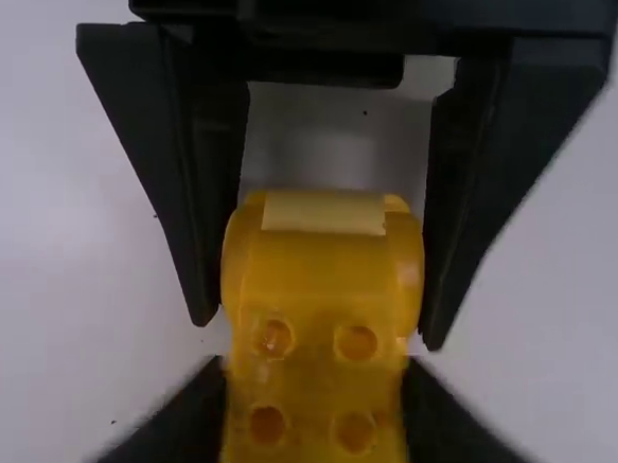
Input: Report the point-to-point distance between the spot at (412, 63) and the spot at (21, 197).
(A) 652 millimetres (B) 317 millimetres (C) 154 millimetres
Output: C
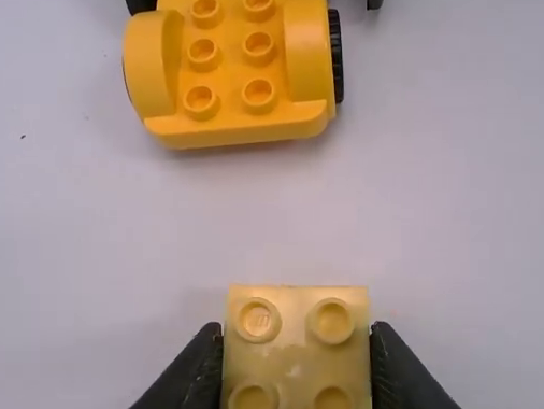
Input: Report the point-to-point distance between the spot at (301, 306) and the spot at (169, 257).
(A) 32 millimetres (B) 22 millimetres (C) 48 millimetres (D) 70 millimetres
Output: C
